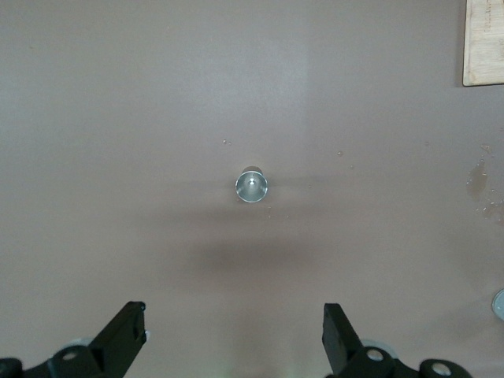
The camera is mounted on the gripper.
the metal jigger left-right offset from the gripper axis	0.2 cm to the right.
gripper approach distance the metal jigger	37.8 cm.
